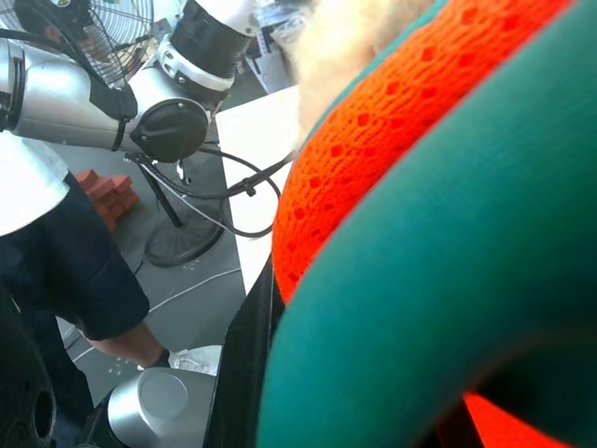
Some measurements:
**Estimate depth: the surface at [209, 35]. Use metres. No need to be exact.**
The camera is 0.28 m from the surface at [209, 35].

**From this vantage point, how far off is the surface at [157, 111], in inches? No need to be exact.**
The depth is 12 in.

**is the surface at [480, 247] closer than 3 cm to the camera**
nope

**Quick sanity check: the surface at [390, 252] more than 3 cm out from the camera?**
yep

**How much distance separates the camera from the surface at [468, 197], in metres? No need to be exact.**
0.05 m.

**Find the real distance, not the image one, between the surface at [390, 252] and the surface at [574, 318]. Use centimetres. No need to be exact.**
Roughly 3 cm in a straight line.

